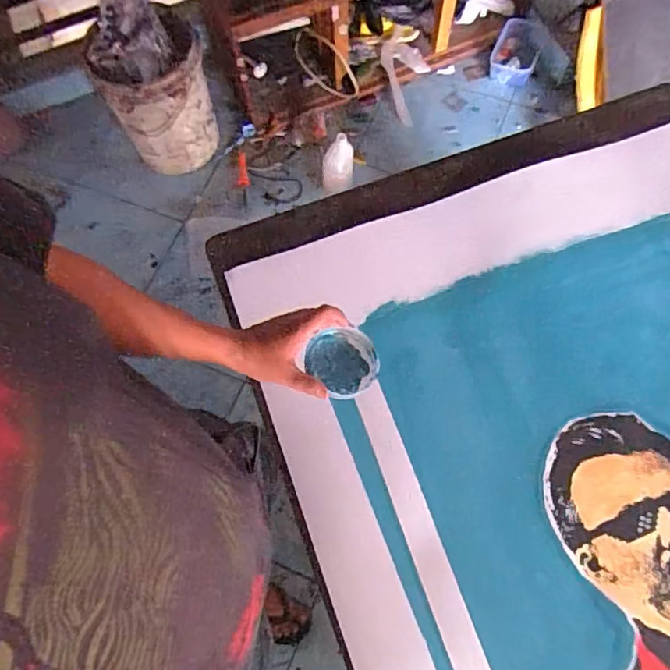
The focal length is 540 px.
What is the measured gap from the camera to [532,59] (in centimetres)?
174.0

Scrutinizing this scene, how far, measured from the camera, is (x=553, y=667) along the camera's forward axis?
60.2 centimetres

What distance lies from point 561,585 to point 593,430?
7.53 inches

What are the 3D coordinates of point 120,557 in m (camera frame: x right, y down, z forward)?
(-0.107, 0.111, 0.265)

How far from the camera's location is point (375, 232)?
0.793m

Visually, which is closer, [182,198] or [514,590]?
[514,590]

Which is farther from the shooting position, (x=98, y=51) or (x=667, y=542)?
(x=98, y=51)

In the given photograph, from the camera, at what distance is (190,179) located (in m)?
1.717

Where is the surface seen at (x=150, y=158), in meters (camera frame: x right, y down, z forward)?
(-0.568, -0.537, 1.689)

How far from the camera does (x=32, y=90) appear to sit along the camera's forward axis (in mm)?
1856

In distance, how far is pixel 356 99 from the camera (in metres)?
1.769

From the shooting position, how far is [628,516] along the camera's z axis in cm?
64.7

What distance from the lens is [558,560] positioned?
2.103ft

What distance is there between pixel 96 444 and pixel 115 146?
1.875 m

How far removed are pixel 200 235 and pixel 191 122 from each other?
31.9 cm

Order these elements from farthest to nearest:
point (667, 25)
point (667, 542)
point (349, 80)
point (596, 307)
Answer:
point (349, 80) > point (667, 25) > point (596, 307) > point (667, 542)

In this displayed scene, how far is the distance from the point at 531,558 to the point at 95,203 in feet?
5.550

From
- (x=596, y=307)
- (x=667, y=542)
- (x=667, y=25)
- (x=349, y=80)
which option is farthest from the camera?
(x=349, y=80)

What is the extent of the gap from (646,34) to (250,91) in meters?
1.143

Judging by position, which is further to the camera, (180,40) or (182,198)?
(182,198)

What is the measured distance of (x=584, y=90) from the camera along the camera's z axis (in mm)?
1636

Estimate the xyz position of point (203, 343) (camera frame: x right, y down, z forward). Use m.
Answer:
(-0.140, 0.010, 0.576)

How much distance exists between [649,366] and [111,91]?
144.5 centimetres
